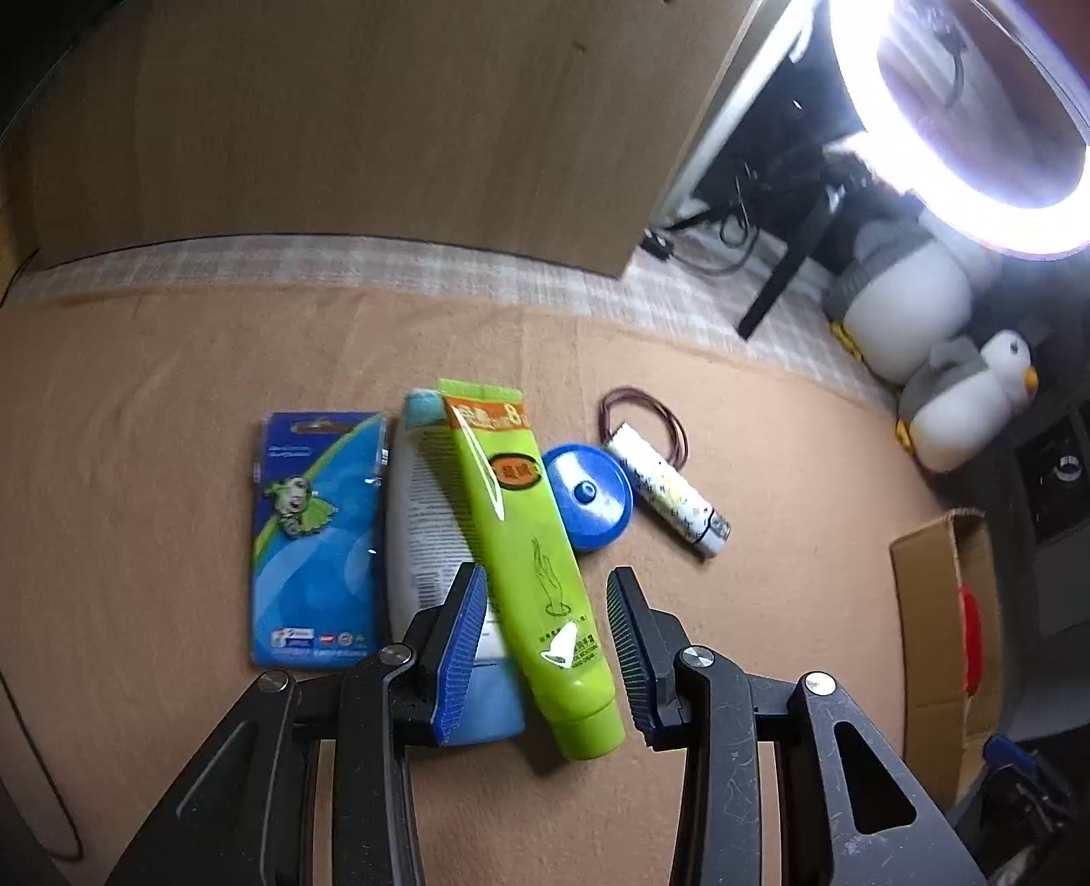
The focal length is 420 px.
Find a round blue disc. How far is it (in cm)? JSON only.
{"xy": [592, 490], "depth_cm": 18.8}
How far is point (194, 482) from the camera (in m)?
0.142
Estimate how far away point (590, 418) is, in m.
0.222
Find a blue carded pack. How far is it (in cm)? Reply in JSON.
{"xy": [319, 465], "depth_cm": 15.9}
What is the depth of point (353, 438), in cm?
16.9
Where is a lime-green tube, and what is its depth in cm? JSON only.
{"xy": [539, 595], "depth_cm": 14.6}
